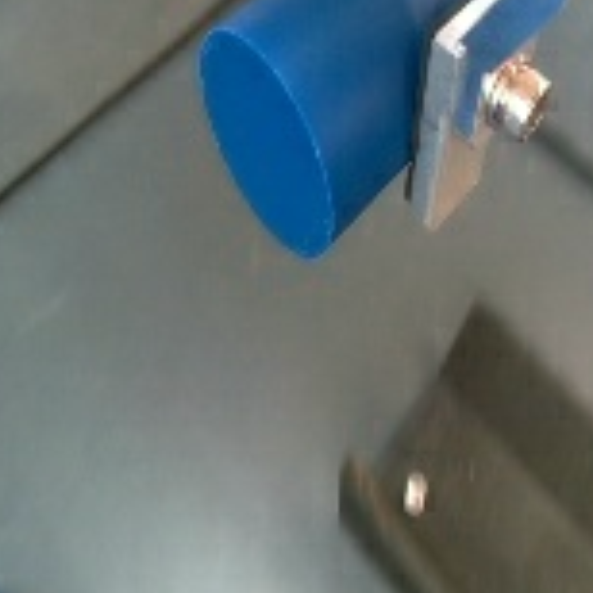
Let me know the depth of the point at (587, 379). No need to be exact.
Answer: Close to 323mm.
Please give distance of the point at (583, 13) from the point at (525, 109). No need to be exact.
Answer: 302mm or so.
The point at (502, 564) is how far from the camera? No need to be exact.
Answer: It's 286mm away.
